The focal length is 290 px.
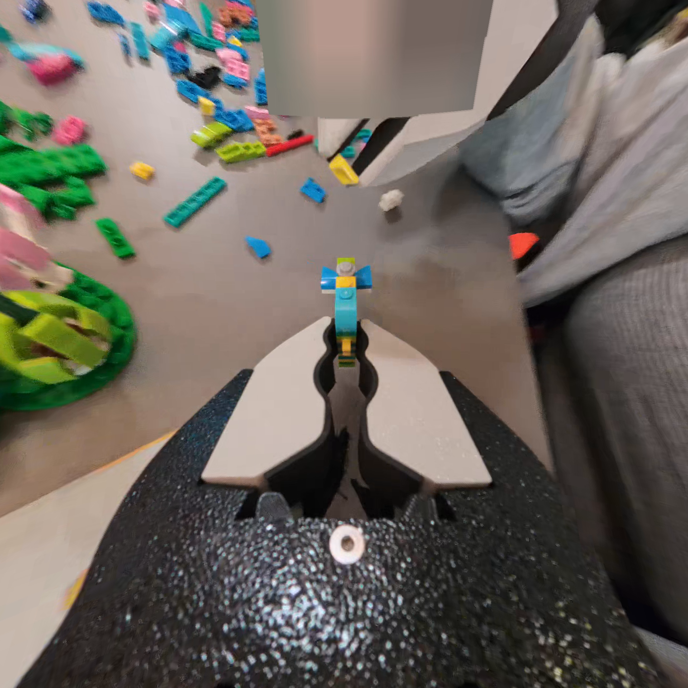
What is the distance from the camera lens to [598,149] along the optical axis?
236 millimetres

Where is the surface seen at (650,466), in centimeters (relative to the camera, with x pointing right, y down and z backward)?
(20.5, 8.2, -19.4)

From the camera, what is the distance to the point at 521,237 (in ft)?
1.066

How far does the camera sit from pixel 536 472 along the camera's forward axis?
0.215 feet

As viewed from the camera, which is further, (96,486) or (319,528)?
(96,486)

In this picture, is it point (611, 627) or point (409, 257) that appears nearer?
point (611, 627)

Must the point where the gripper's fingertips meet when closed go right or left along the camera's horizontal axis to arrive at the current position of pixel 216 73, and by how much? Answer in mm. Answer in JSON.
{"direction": "left", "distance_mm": 95}

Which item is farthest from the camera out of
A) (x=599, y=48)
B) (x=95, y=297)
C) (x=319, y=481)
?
(x=599, y=48)

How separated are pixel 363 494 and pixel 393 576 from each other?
0.386 feet

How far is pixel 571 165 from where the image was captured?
9.94 inches

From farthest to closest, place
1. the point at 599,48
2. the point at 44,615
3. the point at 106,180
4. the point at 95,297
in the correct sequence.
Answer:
the point at 599,48, the point at 106,180, the point at 95,297, the point at 44,615

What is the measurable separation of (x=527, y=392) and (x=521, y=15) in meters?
0.211

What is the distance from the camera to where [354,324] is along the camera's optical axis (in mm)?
107

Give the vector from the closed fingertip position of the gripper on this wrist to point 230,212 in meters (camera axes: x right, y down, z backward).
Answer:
(-0.073, -0.075, -0.042)

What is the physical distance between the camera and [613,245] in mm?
222

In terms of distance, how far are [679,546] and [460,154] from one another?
336 mm

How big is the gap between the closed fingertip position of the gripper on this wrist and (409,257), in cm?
11.5

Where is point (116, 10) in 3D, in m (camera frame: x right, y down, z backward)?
(-0.167, -0.244, -0.211)

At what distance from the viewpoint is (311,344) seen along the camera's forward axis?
4.24 inches

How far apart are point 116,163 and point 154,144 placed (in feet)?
0.091

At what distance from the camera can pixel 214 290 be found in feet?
0.540

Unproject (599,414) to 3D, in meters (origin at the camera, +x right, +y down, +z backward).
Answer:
(0.204, 0.056, -0.231)

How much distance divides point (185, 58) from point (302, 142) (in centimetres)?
10.0

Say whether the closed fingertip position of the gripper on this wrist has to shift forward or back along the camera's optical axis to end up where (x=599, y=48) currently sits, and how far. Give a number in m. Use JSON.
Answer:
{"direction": "forward", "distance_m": 0.067}

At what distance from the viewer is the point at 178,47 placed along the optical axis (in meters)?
0.209

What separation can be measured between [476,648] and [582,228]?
291mm

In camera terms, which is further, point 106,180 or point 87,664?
point 106,180
